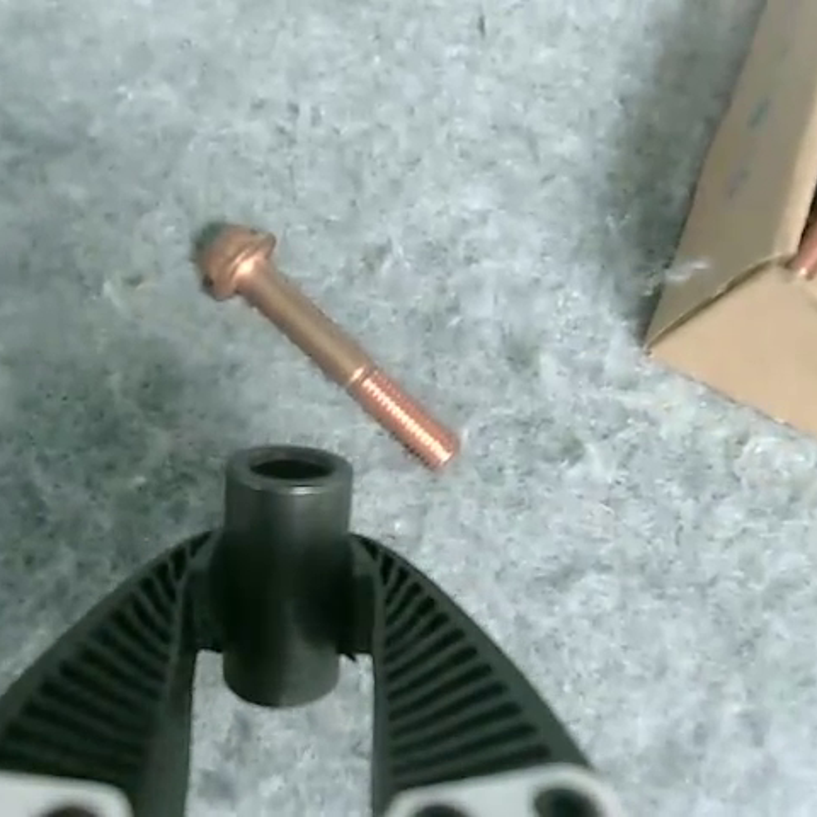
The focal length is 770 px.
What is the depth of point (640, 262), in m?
0.200
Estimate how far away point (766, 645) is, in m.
0.172
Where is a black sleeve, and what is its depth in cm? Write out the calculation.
Pixel: (290, 511)
Edges: (278, 444), (286, 706)
Size in pixels = √((286 - 278)² + (706 - 444)²) = 262 px
Real size ≈ 4.0 cm
Depth = focal length · real size / size in pixels = 770 · 4.0 / 262 = 11.8 cm
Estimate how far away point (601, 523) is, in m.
0.176
